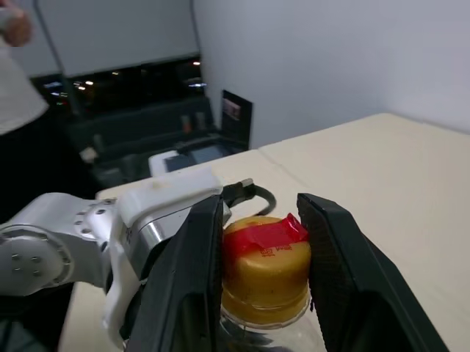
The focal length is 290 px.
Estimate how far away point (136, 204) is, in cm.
11.9
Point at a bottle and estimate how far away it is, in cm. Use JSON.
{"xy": [266, 315], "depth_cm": 8.0}
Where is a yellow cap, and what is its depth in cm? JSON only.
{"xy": [265, 284], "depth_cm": 7.7}
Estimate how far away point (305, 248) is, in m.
0.084
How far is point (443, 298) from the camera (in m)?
0.281
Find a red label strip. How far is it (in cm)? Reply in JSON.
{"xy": [253, 238], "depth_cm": 8.3}
